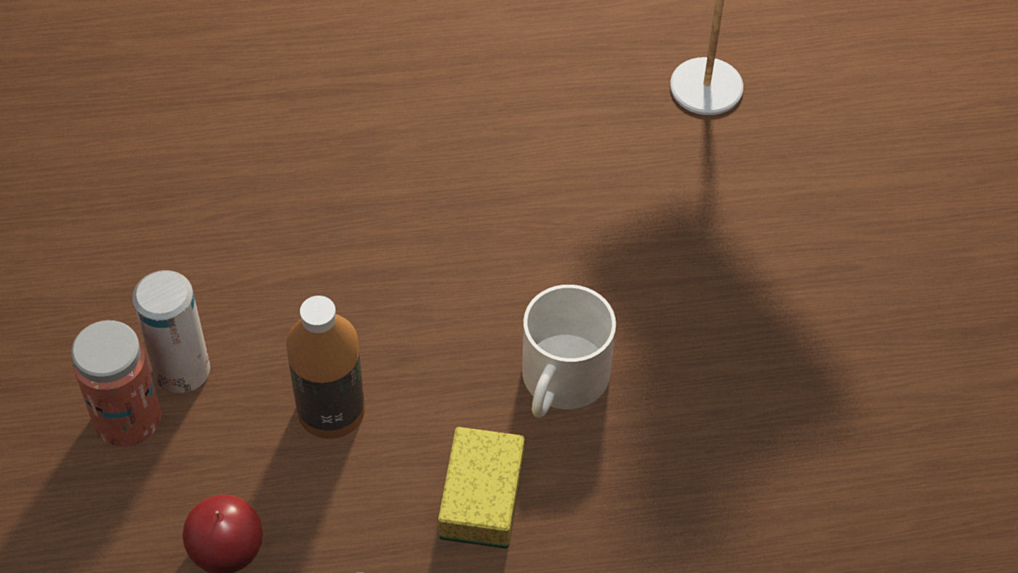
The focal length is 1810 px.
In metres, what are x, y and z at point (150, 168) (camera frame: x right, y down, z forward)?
(-0.368, -0.121, 1.853)

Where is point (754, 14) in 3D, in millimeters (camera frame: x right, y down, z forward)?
(270, -299, 1985)

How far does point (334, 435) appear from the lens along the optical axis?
167.2 cm

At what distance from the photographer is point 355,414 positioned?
1663mm

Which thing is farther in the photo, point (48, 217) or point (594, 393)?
point (48, 217)

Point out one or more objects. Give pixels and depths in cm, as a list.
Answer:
- can [171, 331]: 161.0 cm
- mug [567, 335]: 173.8 cm

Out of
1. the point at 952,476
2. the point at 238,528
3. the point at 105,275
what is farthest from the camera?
the point at 105,275

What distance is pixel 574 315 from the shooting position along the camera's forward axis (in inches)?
67.34

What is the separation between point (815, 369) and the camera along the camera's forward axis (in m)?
1.724

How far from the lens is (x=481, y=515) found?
159.0 cm

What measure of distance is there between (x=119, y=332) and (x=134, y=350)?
24mm

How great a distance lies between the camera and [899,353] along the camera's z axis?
1.736 metres

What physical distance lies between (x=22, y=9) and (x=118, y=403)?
1.920 feet

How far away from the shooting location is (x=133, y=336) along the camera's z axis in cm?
158.7

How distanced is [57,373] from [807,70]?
2.768 ft

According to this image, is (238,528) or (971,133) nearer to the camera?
(238,528)

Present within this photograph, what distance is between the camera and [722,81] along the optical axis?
191.9cm

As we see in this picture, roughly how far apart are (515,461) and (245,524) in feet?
0.809
